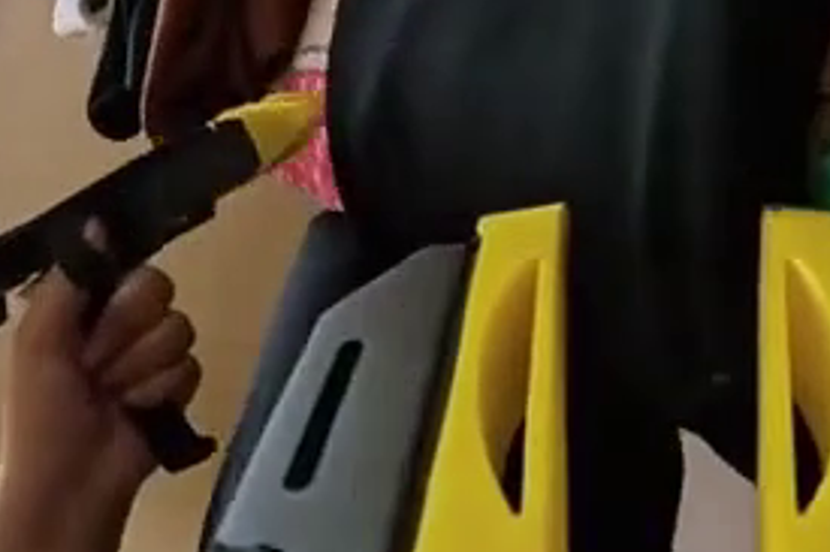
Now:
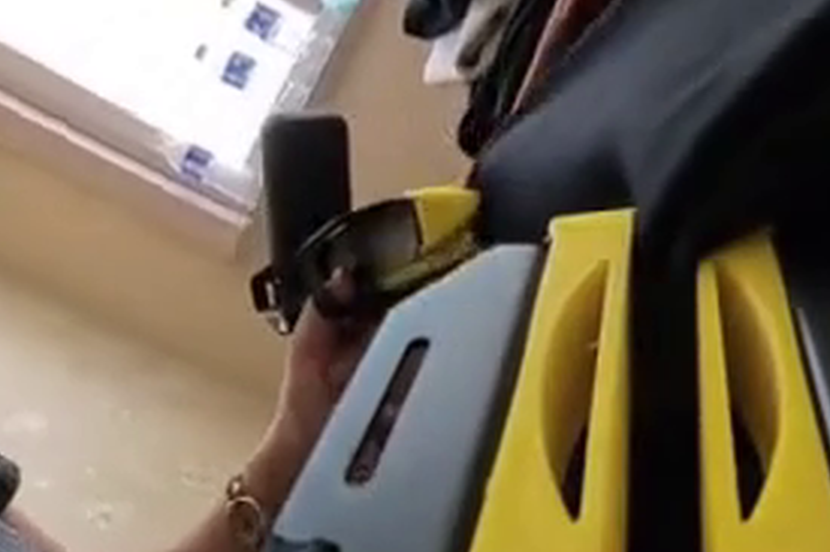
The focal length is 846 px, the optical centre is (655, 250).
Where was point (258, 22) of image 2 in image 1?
out of view
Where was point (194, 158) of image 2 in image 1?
out of view
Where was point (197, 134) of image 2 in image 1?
out of view
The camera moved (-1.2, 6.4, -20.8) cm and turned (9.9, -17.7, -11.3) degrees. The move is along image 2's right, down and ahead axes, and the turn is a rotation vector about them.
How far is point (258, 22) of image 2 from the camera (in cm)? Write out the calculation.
Match in image 1: out of view, so can't triangulate
Estimated depth ≈ 188.5 cm
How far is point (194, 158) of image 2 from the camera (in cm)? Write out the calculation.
Match in image 1: out of view, so can't triangulate
Estimated depth ≈ 186.1 cm
